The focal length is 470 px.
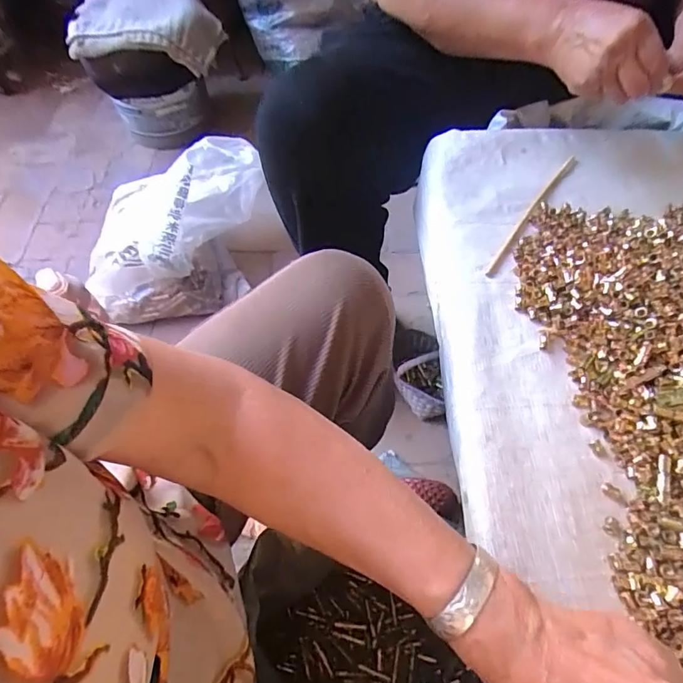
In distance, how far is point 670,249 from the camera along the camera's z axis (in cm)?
44.1

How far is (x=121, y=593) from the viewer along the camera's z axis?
205 mm

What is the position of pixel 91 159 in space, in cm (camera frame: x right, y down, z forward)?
(-62.4, -45.5, 116.6)

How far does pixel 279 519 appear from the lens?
0.278 meters

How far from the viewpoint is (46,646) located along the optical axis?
17.2cm

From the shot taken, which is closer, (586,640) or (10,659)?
(10,659)

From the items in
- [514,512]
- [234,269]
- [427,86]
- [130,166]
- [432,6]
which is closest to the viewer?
[514,512]

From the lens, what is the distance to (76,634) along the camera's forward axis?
18.2 centimetres

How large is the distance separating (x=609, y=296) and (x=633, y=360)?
61 mm

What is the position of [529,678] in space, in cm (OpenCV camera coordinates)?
(9.9, 17.8, 24.6)

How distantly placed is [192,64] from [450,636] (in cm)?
112.6

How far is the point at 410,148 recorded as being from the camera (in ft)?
2.364

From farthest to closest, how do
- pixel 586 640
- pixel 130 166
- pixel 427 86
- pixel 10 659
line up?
1. pixel 130 166
2. pixel 427 86
3. pixel 586 640
4. pixel 10 659

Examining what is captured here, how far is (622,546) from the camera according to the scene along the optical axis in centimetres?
34.1

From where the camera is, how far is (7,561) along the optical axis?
0.566ft

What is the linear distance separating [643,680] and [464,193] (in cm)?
43.3

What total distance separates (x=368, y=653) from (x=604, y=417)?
1.294ft

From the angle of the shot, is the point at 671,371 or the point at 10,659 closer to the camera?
the point at 10,659

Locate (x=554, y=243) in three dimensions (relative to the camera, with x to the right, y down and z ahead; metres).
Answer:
(0.217, -0.100, 0.476)

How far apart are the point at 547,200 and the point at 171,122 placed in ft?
3.048

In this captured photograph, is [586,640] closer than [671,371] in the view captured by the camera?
Yes

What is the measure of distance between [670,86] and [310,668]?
0.750 metres

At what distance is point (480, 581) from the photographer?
267 mm
